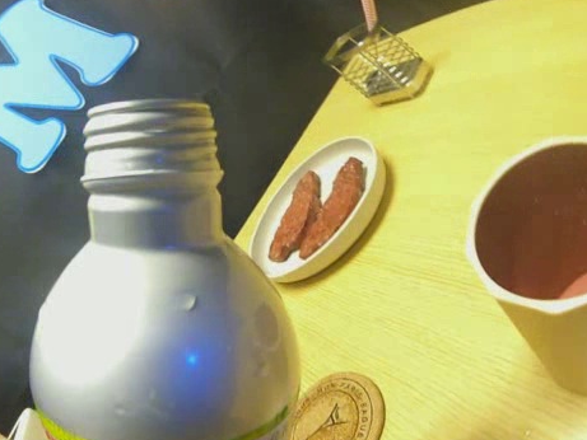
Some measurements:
1. Estimate how far from the lens the capless aluminium bottle at pixel (167, 364) is.
[A] 18.9 cm [B] 11.2 cm [C] 6.6 cm [D] 32.1 cm
[C] 6.6 cm
2. What's the distance from my viewpoint to the wooden table at pixel (495, 438)?
[A] 16.5 cm [B] 5.6 cm [C] 3.3 cm [D] 9.6 cm
[A] 16.5 cm
3. between the cork coaster at pixel (341, 421) and the point at (139, 244) which is further from camera
[A] the point at (139, 244) [B] the cork coaster at pixel (341, 421)
[B] the cork coaster at pixel (341, 421)
